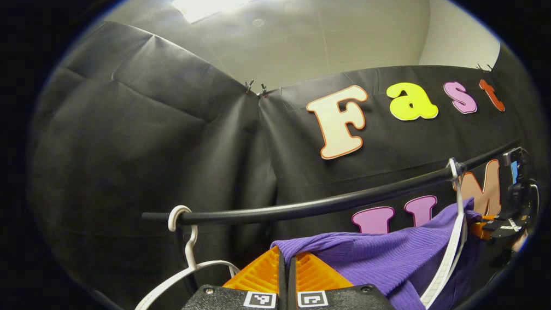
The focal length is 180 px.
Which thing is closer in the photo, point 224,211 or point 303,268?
point 303,268

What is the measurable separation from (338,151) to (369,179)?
162 millimetres

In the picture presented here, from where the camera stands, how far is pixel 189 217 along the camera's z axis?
16.4 centimetres

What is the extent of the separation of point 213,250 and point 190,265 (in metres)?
0.252

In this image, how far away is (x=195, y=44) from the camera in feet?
4.399

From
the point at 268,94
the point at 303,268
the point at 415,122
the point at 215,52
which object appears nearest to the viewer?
the point at 303,268

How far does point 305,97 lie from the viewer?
2.522 ft

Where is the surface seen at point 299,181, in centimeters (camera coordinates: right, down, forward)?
(8.8, 11.0, 63.4)

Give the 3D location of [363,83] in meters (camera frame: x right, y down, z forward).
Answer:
(0.394, -0.376, 0.662)

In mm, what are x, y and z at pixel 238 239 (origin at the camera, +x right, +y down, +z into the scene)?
(-111, 268, 434)

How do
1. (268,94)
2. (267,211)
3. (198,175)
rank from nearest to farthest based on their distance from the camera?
(267,211) < (198,175) < (268,94)

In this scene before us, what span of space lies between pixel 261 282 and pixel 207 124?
1.742 ft

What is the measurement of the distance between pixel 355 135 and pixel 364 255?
552 millimetres

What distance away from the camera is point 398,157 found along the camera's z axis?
1.620 ft

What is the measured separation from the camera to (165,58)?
402 millimetres

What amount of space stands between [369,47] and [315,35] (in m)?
0.488

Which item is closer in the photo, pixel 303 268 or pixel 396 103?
pixel 303 268

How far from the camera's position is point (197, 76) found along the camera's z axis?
526mm

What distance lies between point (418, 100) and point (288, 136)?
1.974 ft

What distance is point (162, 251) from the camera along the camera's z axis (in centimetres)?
27.1

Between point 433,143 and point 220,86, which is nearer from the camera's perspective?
point 433,143

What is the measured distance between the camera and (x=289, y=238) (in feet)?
1.871

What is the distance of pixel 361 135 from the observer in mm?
584
